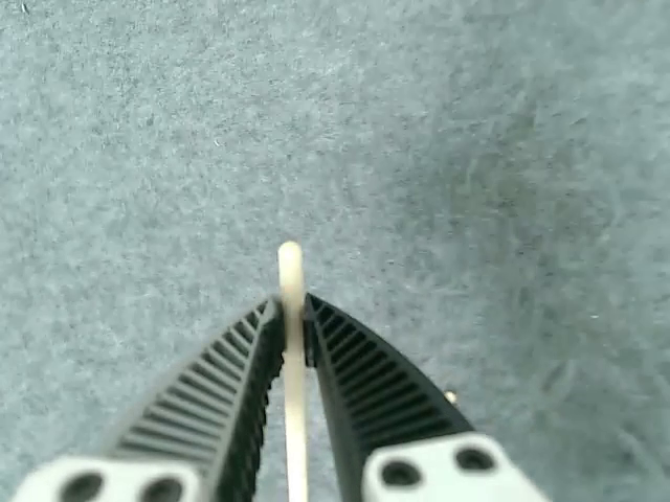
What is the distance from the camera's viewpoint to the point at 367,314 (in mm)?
261

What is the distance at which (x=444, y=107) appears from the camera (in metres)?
0.270

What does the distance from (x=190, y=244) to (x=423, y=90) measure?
0.539ft

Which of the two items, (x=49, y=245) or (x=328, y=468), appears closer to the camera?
(x=328, y=468)

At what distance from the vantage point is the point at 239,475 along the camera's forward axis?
0.277 ft

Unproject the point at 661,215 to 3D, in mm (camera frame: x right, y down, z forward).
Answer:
(170, -19, 246)

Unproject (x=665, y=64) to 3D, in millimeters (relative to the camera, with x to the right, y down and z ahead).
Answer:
(179, -102, 254)

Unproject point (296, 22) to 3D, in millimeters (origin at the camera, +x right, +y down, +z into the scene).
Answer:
(-22, -141, 291)

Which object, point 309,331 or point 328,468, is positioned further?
point 328,468

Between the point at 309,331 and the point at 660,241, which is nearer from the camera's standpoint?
the point at 309,331

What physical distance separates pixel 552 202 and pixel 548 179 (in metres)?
0.013

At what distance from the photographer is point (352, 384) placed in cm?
9.8

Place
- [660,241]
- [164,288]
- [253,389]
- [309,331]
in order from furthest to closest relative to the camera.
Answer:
1. [164,288]
2. [660,241]
3. [309,331]
4. [253,389]

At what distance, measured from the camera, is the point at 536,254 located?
0.830ft

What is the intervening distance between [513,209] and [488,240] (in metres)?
0.021

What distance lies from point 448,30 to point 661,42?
11.4 cm

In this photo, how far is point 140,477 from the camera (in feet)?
0.228

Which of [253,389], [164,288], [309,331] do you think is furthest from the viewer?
[164,288]

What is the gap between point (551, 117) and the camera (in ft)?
0.855

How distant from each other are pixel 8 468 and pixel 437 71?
0.346 meters

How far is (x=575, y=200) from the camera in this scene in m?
0.254

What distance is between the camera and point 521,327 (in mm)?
249

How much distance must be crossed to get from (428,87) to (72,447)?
0.967 feet
